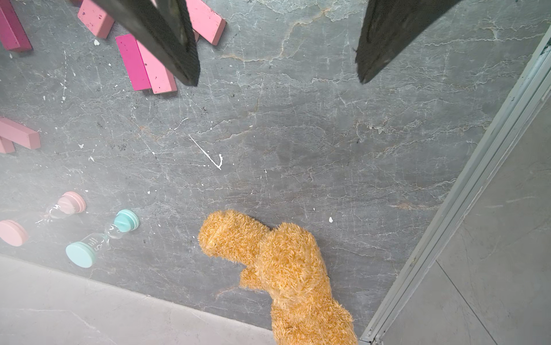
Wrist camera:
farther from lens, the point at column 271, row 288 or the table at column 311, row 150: The table at column 311, row 150.
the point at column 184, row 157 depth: 0.314 metres.
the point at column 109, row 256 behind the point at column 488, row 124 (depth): 0.189 metres.
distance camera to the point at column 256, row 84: 0.259 metres.
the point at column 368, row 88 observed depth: 0.246 metres.
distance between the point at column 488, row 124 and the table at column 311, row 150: 0.226 metres.
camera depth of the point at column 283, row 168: 0.301 metres.
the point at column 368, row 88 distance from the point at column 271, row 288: 0.248 metres.
